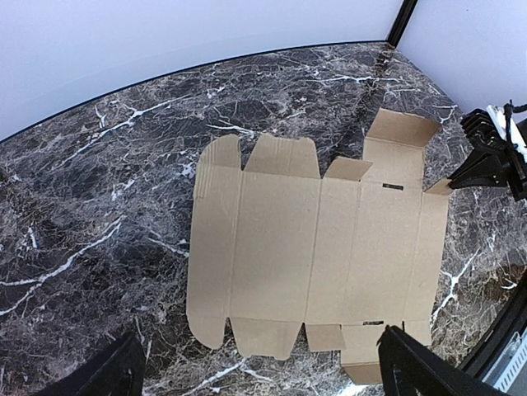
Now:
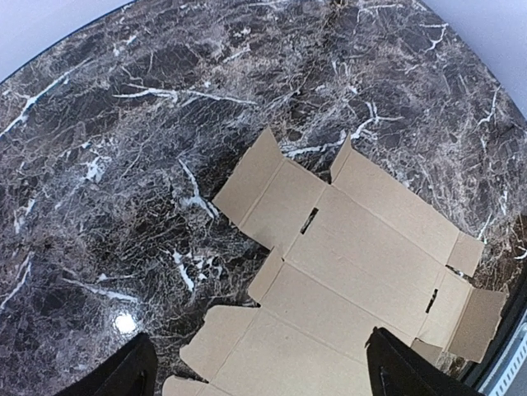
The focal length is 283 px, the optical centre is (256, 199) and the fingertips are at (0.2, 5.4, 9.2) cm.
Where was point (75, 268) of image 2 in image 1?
[161, 232]
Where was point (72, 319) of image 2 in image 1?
[147, 269]
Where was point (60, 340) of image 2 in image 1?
[131, 284]
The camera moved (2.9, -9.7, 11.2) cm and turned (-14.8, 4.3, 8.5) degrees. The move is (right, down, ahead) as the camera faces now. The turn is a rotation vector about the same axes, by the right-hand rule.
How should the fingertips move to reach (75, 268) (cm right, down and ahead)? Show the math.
In image 1: (161, 232)
Lens distortion: too large to triangulate
Depth ≈ 23.7 cm
Right of the camera ≈ -18.1 cm
Down from the camera ≈ 6.9 cm
From the fingertips = (right, down, depth) - fingertips = (-18.1, 6.9, 23.7) - (0.2, 5.4, 9.2) = (-18.3, 1.5, 14.5) cm
Between the fingers? no
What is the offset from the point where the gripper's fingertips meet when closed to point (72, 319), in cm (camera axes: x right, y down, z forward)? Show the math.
In image 1: (147, 269)
Lens distortion: too large to triangulate
Depth ≈ 22.2 cm
Right of the camera ≈ -18.3 cm
Down from the camera ≈ 11.9 cm
From the fingertips = (right, down, depth) - fingertips = (-18.3, 11.9, 22.2) - (0.2, 5.4, 9.2) = (-18.5, 6.5, 13.0) cm
Between the fingers? no
